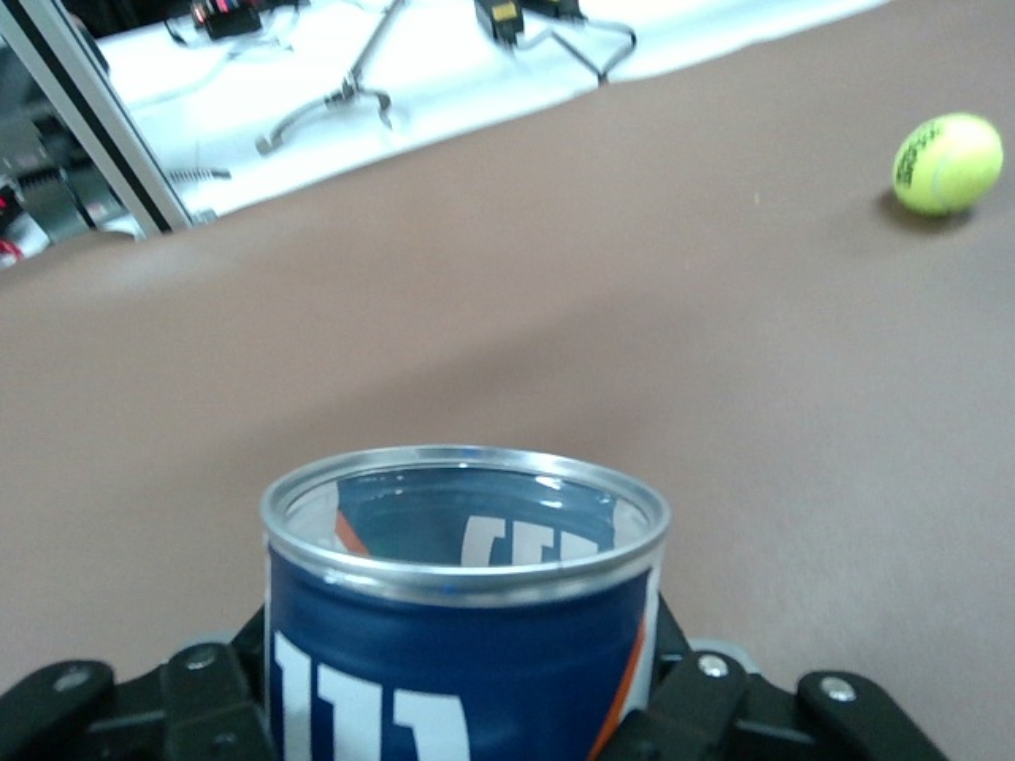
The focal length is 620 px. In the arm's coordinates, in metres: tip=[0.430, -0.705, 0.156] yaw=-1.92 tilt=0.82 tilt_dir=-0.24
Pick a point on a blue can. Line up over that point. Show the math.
Blue can: at (463, 595)
Where the gripper would land: (532, 744)
Gap right in the image ≈ 0.013 m (measured parallel to the ground, though from here the point appears left of the landing spot)
Gap up in the image ≈ -0.026 m (measured parallel to the ground, though from here the point appears above the landing spot)
Image right, in the arm's axes = (cos(yaw), sin(yaw)) = (cos(-1.92), sin(-1.92)) = (-0.342, -0.940)
Image up, in the arm's axes = (-sin(yaw), cos(yaw)) = (0.940, -0.342)
Move = gap right × image right + gap up × image up = 0.013 × (-0.342, -0.940) + (-0.026) × (0.940, -0.342) = (-0.029, -0.003) m
Goal = tip + move = (0.430, -0.705) + (-0.029, -0.003) = (0.401, -0.708) m
Length of the move = √((-0.029)² + (-0.003)²) = 0.029 m
Lined up already (within 0.02 m)? 0.029 ≥ 0.02, so no
